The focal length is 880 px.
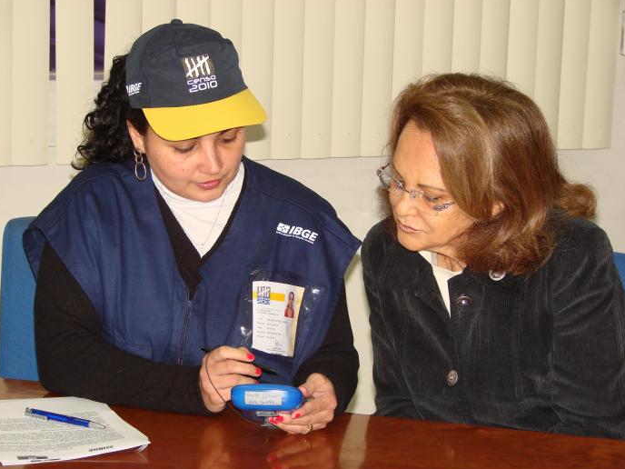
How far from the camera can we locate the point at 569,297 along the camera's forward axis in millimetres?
2022

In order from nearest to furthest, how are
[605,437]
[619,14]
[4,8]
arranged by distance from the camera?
[605,437], [4,8], [619,14]

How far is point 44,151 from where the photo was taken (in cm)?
283

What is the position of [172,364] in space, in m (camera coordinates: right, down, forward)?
(-0.31, 0.29, 1.97)

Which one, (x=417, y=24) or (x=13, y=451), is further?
(x=417, y=24)

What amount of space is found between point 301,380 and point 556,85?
5.58 ft

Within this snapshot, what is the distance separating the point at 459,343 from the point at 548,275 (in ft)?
0.86

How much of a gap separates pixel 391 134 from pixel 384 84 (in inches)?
34.7

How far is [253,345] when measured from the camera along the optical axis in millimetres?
2139

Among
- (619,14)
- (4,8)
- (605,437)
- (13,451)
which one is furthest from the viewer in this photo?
(619,14)

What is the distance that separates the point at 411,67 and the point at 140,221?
1299 millimetres

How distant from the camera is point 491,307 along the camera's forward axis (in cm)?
211

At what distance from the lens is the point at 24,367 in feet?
7.27

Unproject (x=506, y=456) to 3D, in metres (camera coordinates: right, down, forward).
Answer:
(0.36, 0.41, 1.63)

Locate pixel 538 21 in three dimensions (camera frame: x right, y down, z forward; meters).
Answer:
(0.81, -0.76, 3.17)

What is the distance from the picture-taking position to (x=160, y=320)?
2.11 meters

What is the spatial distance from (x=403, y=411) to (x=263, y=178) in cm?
69

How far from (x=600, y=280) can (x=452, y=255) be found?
351 millimetres

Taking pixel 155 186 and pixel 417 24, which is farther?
pixel 417 24

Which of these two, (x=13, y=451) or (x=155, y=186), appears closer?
(x=13, y=451)

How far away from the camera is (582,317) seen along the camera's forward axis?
200cm

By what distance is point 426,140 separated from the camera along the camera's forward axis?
6.52ft

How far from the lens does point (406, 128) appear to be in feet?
6.78
